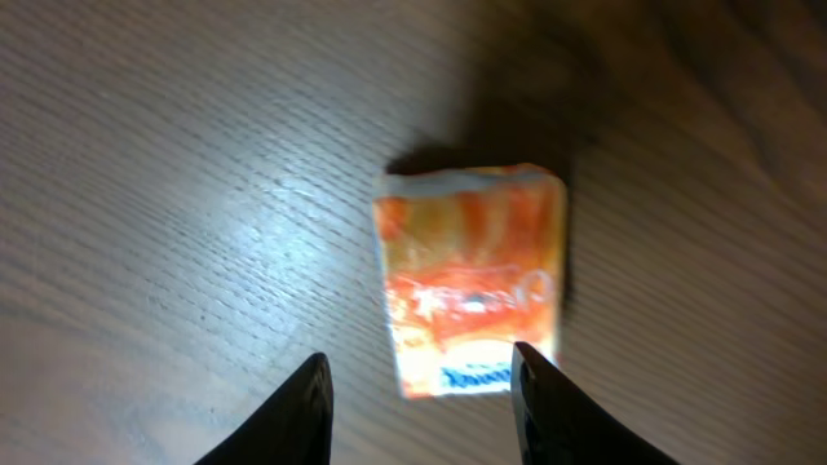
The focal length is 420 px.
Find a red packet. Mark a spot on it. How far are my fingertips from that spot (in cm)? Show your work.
Where the fingertips would meet: at (408, 384), depth ≈ 9.5 cm
Red packet: at (469, 221), depth ≈ 11.6 cm
Ahead = object depth - fingertip depth = 11.6 - 9.5 = 2.1 cm
Right of the fingertips ≈ 1.7 cm
Down from the fingertips ≈ -3.7 cm
Total distance = sqrt(ahead^2 + right^2 + down^2) = sqrt(2.1^2 + 1.7^2 + (-3.7)^2) = 4.6 cm
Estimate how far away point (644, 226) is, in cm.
14.3
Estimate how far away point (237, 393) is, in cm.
18.2
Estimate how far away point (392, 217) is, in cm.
11.6
